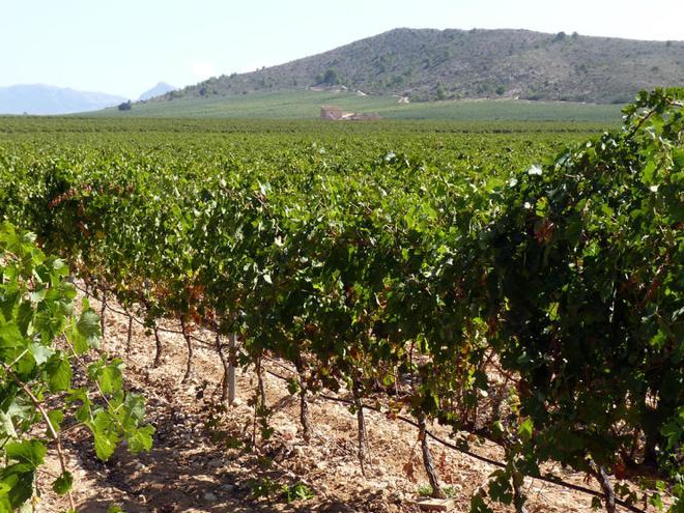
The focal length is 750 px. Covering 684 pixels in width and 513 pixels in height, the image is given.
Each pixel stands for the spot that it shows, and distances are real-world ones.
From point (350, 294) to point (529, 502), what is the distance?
1.76 metres

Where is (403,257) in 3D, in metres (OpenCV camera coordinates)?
(0.32, 0.01, 3.93)

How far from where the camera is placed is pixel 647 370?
9.42ft

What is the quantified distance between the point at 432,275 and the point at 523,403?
2.45 ft

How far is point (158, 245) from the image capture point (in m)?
7.15

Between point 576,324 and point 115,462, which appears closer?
point 576,324

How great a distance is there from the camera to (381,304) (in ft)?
14.9

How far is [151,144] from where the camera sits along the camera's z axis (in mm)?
42360

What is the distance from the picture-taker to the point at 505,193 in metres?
3.26

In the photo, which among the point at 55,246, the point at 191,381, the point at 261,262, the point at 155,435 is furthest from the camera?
the point at 55,246

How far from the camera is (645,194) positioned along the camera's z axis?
2.82m

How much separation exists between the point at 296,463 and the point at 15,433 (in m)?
3.55

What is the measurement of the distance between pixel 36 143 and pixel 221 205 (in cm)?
3229

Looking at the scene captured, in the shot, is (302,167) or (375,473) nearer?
(375,473)

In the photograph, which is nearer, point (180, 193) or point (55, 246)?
point (180, 193)

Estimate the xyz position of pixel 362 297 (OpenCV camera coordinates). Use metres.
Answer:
(0.12, 0.25, 4.50)

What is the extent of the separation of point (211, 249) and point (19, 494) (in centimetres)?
400

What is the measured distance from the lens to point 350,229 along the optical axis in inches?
167

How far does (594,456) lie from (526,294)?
71 centimetres

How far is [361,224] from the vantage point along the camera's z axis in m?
4.25

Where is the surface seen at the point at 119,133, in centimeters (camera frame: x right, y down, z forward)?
(-2050, -1138, 6869)

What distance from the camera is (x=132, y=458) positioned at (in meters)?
5.79

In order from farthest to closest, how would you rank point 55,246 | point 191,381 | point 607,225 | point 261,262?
point 55,246 → point 191,381 → point 261,262 → point 607,225
